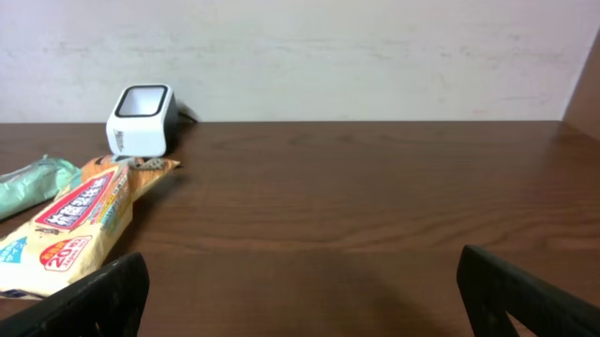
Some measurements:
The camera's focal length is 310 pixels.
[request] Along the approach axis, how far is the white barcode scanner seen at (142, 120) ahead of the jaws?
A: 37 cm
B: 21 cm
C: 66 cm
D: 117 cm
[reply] A: 37 cm
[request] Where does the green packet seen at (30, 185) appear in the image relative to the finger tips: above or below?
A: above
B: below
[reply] A: above
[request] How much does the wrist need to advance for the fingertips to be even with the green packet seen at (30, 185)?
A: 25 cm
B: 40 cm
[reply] A: 25 cm
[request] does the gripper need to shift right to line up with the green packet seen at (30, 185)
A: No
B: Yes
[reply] A: No
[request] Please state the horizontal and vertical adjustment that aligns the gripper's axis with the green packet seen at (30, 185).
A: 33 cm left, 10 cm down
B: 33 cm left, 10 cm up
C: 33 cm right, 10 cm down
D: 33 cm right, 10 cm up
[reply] A: 33 cm left, 10 cm down
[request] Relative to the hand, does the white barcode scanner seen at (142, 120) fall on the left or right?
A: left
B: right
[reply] A: left
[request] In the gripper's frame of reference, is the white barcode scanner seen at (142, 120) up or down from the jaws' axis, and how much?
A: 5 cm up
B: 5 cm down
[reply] B: 5 cm down
